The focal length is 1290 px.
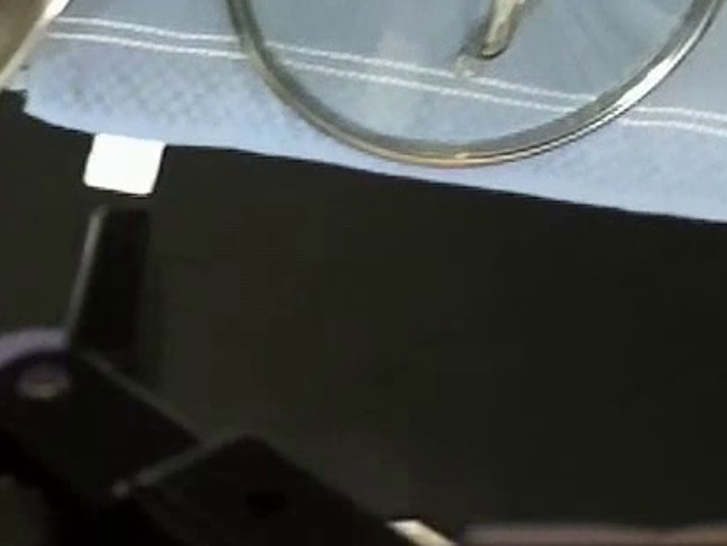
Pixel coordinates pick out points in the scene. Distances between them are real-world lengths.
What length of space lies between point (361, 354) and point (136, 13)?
0.268m

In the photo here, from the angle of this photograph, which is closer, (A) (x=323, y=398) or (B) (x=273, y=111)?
(B) (x=273, y=111)

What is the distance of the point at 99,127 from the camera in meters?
0.647

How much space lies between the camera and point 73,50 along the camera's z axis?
61.8cm

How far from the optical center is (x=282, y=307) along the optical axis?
75.7 cm

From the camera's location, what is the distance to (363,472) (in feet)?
2.791

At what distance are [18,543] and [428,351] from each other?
67.9 centimetres

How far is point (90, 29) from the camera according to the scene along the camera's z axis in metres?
0.613

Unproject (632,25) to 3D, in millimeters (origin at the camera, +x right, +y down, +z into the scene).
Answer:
(136, -126, 658)

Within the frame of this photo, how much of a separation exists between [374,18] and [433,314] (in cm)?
20.7

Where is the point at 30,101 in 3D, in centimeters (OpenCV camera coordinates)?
(-16.7, -8.6, 63.3)

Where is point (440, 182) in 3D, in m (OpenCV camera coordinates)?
(0.042, -0.051, 0.715)

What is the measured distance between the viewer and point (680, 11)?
25.84 inches

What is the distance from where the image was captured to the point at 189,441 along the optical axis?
107 mm

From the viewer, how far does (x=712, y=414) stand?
0.850 metres

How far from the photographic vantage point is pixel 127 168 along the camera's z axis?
0.673 m

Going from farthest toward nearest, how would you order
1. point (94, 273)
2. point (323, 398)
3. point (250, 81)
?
point (323, 398) > point (250, 81) > point (94, 273)

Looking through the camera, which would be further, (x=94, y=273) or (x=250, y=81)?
(x=250, y=81)

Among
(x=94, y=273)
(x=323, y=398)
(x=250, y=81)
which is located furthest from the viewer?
(x=323, y=398)

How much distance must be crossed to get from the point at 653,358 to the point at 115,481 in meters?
0.742

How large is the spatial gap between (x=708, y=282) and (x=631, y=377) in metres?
0.081

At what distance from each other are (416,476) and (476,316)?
13.7 cm
